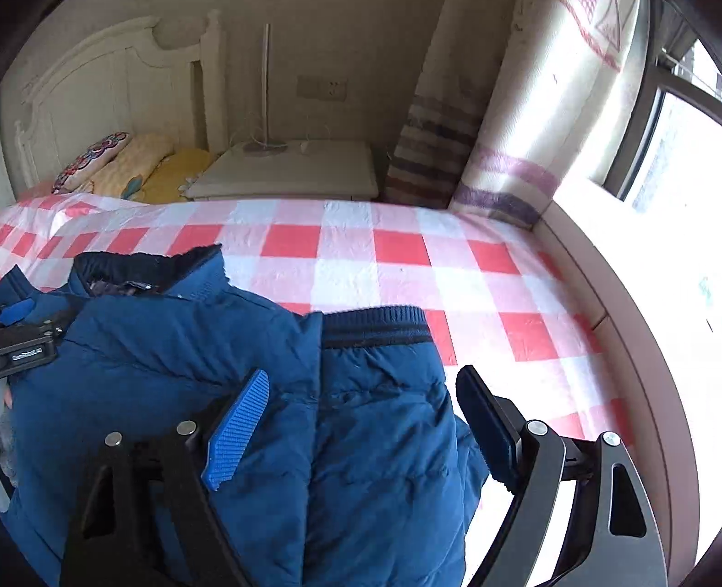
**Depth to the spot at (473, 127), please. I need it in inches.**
Approximately 24.0 inches.

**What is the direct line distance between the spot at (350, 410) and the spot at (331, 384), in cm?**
Approximately 1.8 centimeters.

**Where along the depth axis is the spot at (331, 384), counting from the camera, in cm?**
Approximately 12.8 centimeters.

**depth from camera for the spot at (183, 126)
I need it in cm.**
Approximately 76.8 centimeters.

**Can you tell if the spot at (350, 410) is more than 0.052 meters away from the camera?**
Yes.

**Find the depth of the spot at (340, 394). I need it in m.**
Approximately 0.124 meters.

